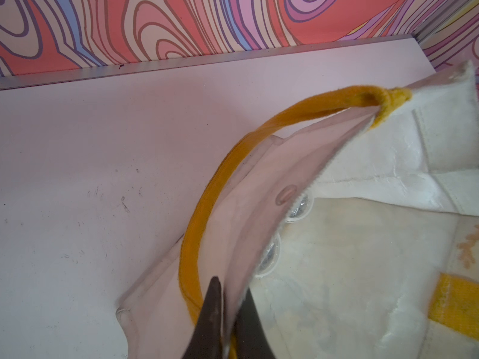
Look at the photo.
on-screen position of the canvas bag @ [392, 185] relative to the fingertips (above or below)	above
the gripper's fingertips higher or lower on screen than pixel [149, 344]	higher
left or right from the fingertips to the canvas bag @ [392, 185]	right
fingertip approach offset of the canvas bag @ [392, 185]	11.9 cm
